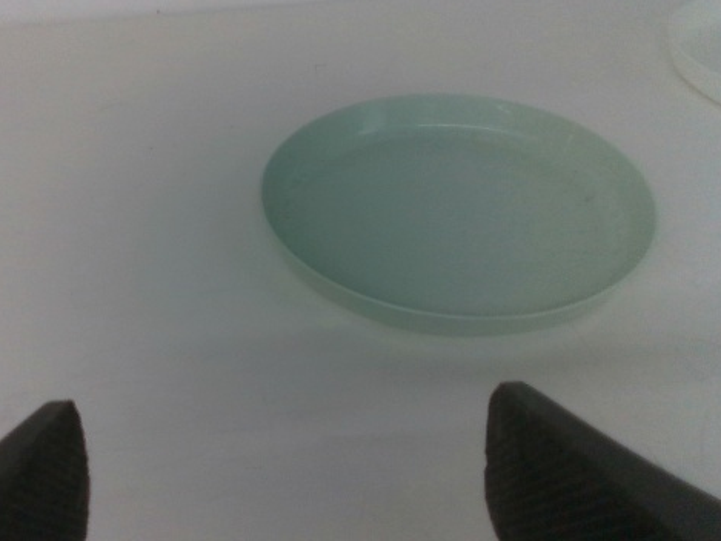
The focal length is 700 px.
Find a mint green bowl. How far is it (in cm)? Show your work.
Position in the image: (460, 211)
Opposite edges: (266, 215), (654, 215)
Size in the image = 654 - 266 = 388 px
True size ~ 18.8 cm
Depth = focal length * true size / size in the image = 700 * 18.8 / 388 = 33.9 cm
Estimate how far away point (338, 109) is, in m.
0.408
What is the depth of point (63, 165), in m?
0.416
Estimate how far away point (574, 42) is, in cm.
51.0
